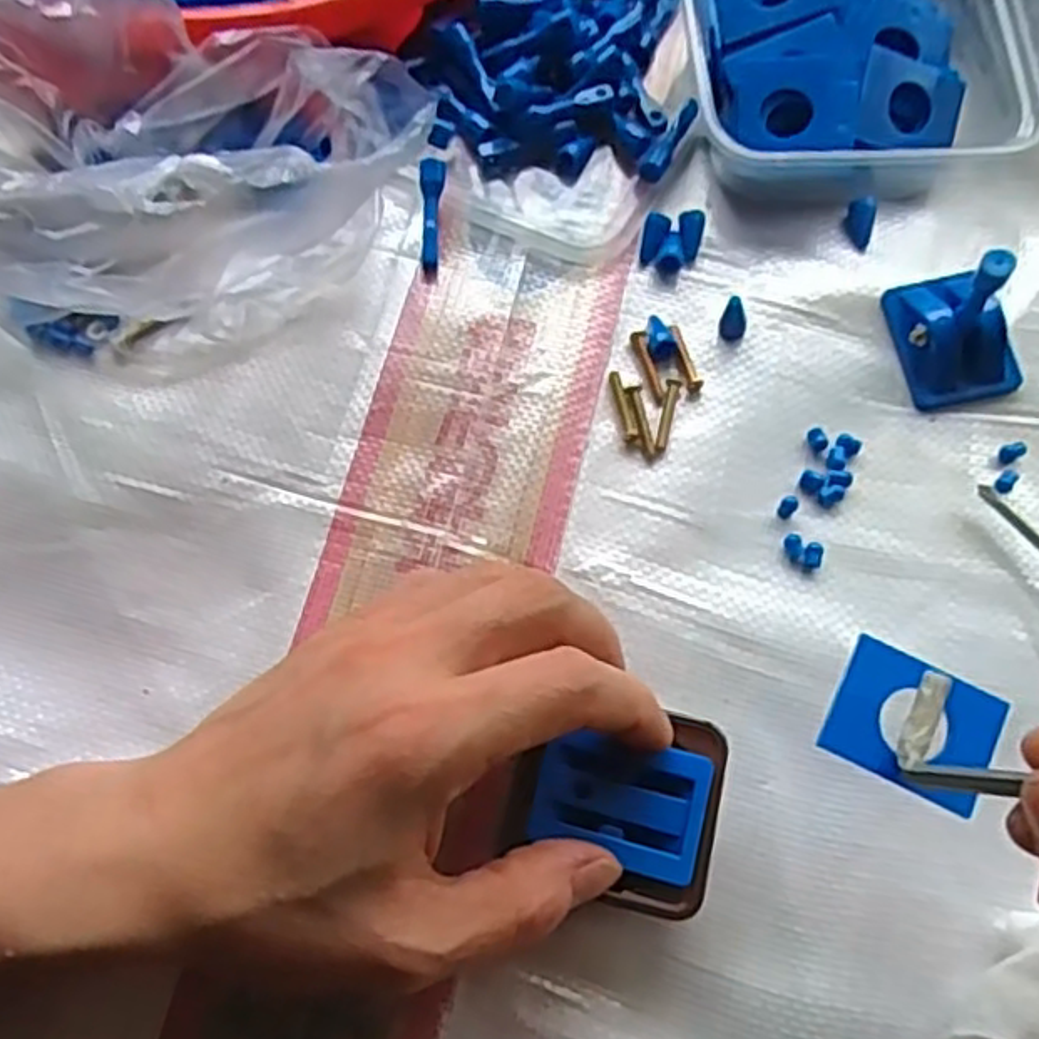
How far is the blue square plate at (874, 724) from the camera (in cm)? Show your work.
Endpoints: (837, 688), (992, 763)
True size ≈ 4.2 cm
Size in the image = √((992 − 837)² + (763 − 688)²) = 172 px
Focal length ≈ 980 px
Distance = focal length × true size ÷ size in the image = 980 × 4.2 ÷ 172 = 23.9 cm
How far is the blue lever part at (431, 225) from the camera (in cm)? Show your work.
Endpoints: (433, 156), (433, 278)
True size ≈ 4.4 cm
Size in the image = 278 − 156 = 122 px
Distance = focal length × true size ÷ size in the image = 980 × 4.4 ÷ 122 = 35.3 cm
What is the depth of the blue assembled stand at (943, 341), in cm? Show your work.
Endpoints: (880, 309), (1016, 263)
True size ≈ 4.6 cm
Size in the image = √((1016 − 880)² + (309 − 263)²) = 144 px
Distance = focal length × true size ÷ size in the image = 980 × 4.6 ÷ 144 = 31.3 cm
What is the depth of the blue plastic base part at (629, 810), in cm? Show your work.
Endpoints: (533, 786), (704, 824)
True size ≈ 4.7 cm
Size in the image = √((704 − 533)² + (824 − 786)²) = 175 px
Distance = focal length × true size ÷ size in the image = 980 × 4.7 ÷ 175 = 26.3 cm
